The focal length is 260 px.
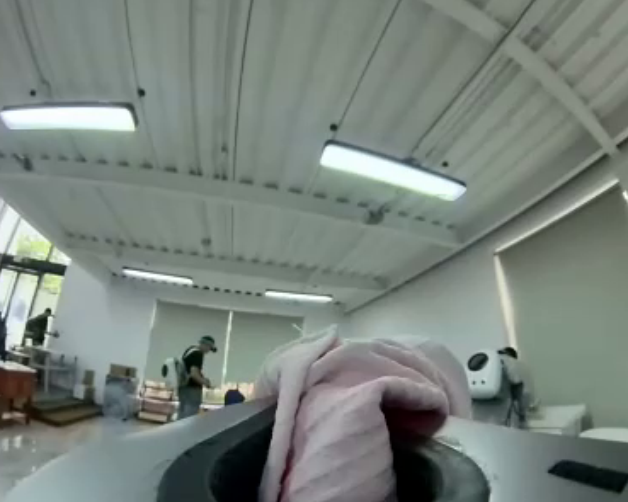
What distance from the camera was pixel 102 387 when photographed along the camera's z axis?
3.419 metres

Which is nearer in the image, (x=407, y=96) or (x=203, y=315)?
(x=407, y=96)

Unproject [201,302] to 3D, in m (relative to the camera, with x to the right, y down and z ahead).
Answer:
(-2.000, 0.896, 4.314)

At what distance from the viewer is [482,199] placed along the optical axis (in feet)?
8.114

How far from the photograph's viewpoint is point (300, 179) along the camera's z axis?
7.738 ft

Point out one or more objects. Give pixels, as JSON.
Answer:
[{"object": "cloth", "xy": [354, 431]}]

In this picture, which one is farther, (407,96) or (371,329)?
(371,329)

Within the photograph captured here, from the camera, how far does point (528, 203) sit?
211.8 cm

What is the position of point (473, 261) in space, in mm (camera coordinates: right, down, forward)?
(2060, 111, 3029)

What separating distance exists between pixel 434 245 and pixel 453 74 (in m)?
2.430

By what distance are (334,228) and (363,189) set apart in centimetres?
78.3

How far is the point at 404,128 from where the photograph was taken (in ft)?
5.923

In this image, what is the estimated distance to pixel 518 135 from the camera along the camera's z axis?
170.9cm

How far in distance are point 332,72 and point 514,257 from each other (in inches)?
106.71

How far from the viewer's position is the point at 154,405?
4006 mm

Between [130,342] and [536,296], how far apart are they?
233.94 inches

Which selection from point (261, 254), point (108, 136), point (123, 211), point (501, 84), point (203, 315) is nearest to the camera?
point (501, 84)

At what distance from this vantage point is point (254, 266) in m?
4.105
